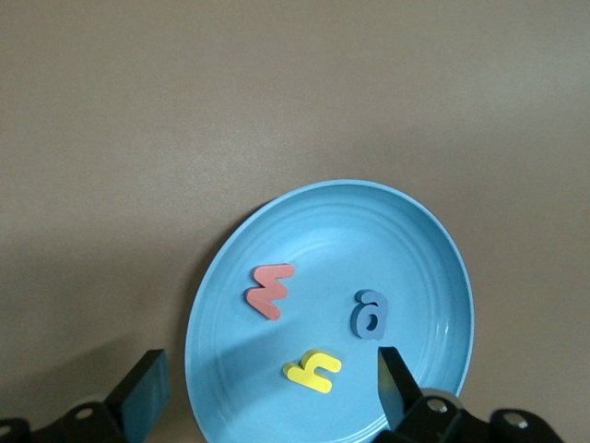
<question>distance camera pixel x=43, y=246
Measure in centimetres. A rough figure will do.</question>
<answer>Depth: 18 centimetres.</answer>
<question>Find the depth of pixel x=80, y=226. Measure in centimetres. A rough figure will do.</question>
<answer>The camera is 19 centimetres from pixel x=80, y=226.</answer>
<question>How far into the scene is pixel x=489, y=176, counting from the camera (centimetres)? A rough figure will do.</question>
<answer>29 centimetres, roughly.</answer>
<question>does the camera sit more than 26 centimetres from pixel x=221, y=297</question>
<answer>no</answer>
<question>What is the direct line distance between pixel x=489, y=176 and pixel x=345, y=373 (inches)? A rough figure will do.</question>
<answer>Just about 8 inches.</answer>
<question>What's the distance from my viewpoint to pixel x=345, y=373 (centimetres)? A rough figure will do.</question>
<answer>Pixel x=345, y=373 sits about 24 centimetres away.</answer>
